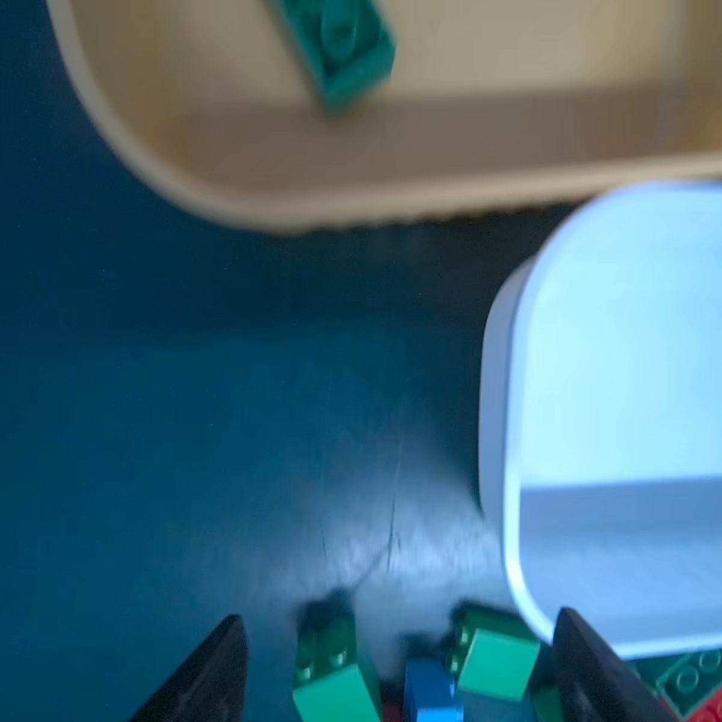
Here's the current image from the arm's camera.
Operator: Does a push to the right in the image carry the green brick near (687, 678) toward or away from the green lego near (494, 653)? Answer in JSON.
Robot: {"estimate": "away from"}
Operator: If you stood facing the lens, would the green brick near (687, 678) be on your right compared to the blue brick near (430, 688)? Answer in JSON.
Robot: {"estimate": "no"}
